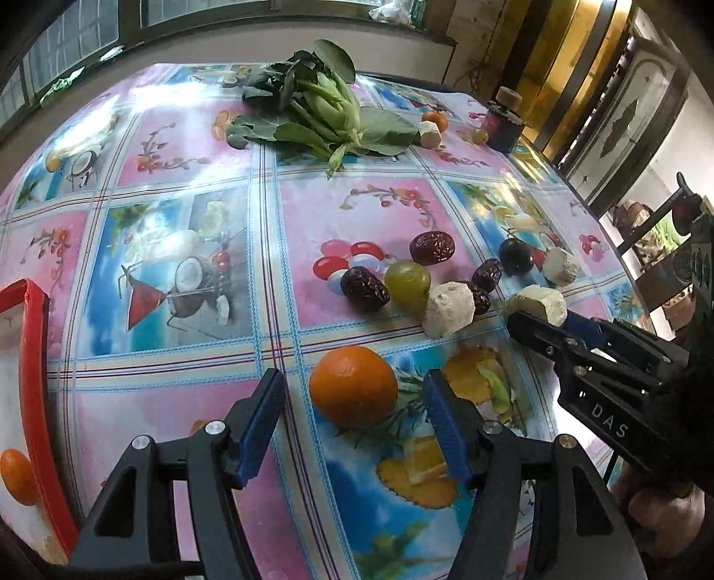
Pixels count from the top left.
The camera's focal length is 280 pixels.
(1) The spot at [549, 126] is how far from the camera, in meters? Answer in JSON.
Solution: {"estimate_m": 0.808}
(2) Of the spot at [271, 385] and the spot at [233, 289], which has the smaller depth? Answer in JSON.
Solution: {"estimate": "spot at [271, 385]"}
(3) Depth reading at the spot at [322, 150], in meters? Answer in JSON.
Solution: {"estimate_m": 0.202}
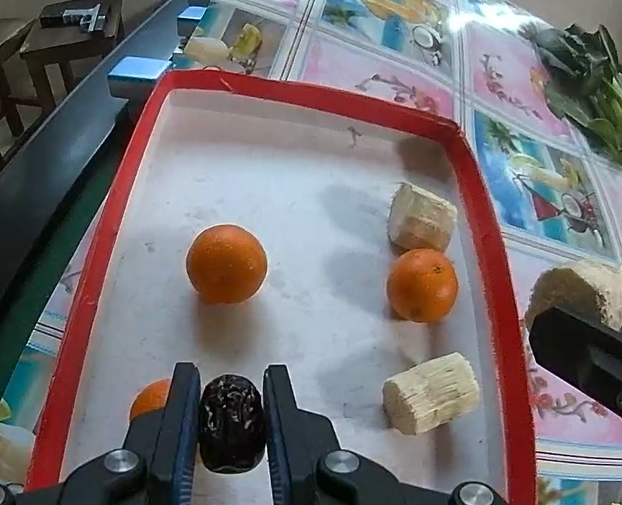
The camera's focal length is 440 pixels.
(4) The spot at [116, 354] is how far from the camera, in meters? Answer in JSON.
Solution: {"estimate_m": 0.173}
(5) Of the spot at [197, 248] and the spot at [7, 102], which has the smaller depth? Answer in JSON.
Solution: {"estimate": "spot at [197, 248]"}
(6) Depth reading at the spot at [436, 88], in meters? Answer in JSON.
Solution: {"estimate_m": 0.329}
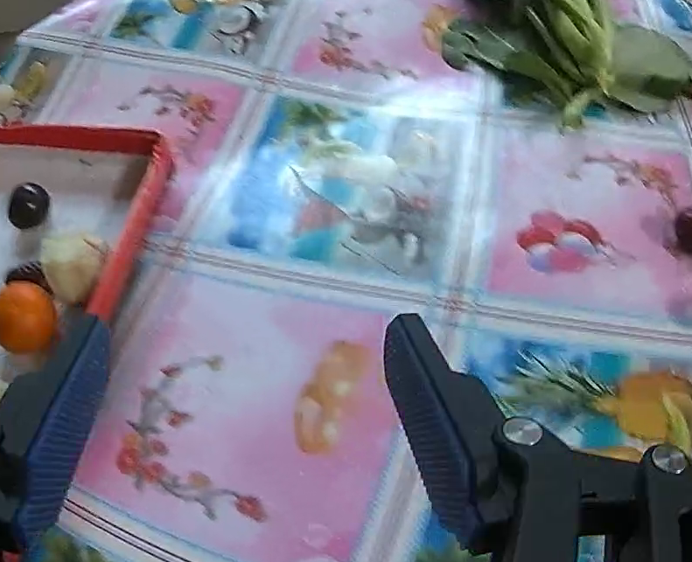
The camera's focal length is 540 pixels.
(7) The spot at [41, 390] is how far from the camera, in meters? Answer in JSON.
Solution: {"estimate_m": 0.083}
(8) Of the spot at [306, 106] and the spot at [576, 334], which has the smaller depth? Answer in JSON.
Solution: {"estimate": "spot at [576, 334]"}
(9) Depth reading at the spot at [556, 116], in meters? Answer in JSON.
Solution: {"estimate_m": 0.301}
